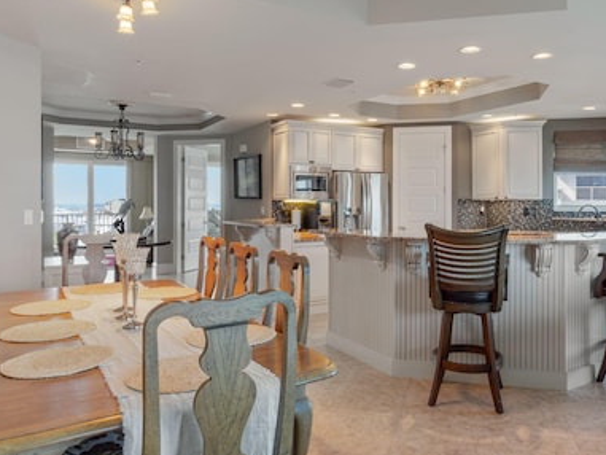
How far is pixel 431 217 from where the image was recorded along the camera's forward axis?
21.9ft

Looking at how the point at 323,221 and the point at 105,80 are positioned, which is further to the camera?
the point at 323,221

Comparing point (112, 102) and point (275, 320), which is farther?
point (112, 102)

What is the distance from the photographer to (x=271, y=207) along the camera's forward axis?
682cm

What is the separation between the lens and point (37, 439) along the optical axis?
1.29 m

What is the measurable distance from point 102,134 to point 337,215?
4.48 metres

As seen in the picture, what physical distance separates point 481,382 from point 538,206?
12.8 ft

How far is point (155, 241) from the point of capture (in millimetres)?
9052

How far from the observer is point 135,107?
7.54 meters

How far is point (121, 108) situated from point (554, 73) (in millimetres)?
5311

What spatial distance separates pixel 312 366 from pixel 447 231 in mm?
1498

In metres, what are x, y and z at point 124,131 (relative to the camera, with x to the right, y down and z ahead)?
(-2.77, -1.54, 8.26)

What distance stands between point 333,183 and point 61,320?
4602 millimetres

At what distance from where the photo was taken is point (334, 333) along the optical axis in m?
4.27

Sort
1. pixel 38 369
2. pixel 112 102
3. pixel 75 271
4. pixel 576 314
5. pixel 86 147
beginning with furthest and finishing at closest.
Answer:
pixel 86 147, pixel 75 271, pixel 112 102, pixel 576 314, pixel 38 369

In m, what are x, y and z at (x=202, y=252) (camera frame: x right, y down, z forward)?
(-0.61, 0.15, 3.25)

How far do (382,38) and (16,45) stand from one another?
252 cm

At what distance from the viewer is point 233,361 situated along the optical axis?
4.31 ft

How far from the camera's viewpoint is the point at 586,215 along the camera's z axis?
6.07m

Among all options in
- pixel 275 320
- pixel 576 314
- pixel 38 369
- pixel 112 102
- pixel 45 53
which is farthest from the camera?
pixel 112 102

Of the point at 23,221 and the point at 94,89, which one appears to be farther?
the point at 94,89

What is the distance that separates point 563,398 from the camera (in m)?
3.05

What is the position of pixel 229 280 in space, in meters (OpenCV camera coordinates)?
(-0.37, 0.28, 2.75)
